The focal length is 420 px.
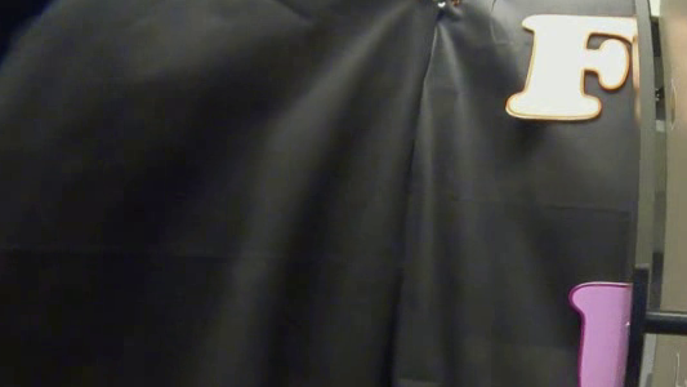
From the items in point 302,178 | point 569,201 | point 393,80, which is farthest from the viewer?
point 393,80

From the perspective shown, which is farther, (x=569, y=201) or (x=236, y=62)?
(x=569, y=201)

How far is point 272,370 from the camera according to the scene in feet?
1.558

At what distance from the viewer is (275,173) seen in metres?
0.519

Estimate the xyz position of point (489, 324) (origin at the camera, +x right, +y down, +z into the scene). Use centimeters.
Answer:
(24.9, 25.9, 65.0)

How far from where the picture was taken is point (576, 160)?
62.5 cm

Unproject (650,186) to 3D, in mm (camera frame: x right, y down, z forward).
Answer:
(243, -20, 269)

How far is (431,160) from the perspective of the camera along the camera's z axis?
0.750 m

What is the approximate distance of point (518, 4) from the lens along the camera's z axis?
799 mm

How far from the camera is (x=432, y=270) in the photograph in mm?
687

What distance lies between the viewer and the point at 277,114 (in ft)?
1.744

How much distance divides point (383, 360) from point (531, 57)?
0.697 metres

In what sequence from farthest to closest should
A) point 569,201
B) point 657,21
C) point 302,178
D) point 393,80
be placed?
1. point 393,80
2. point 569,201
3. point 302,178
4. point 657,21

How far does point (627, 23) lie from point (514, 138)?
0.362m

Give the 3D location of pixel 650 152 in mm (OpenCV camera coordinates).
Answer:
(247, -55, 278)

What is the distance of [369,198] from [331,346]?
0.260 metres

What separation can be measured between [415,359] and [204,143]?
517mm

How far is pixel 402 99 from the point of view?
2.461ft

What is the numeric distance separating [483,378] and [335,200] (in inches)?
17.25

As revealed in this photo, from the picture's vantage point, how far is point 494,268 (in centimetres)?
66.9

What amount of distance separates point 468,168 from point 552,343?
0.394m

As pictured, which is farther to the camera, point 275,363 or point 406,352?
point 406,352

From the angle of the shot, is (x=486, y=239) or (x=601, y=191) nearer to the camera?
(x=601, y=191)
